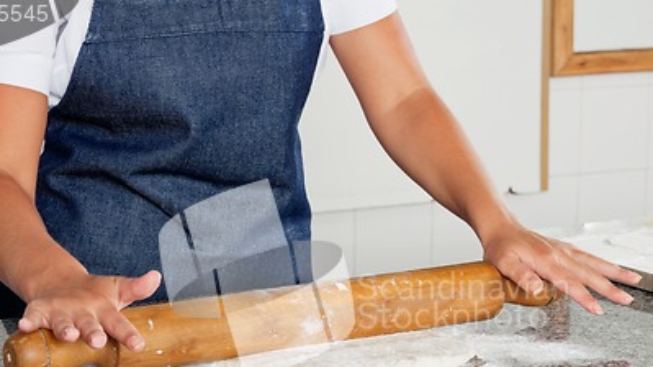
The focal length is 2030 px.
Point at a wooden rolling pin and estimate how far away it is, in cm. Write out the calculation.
Location: (279, 321)
Edges: (4, 361), (549, 287)
Span in the image = sqrt((549 - 4)^2 + (361 - 287)^2) = 550 px
Actual span: about 56.0 cm
Depth = focal length * actual span / span in the image = 2030 * 56.0 / 550 = 206.7 cm
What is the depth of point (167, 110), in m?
2.34
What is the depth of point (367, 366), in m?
2.02
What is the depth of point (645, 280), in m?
2.37
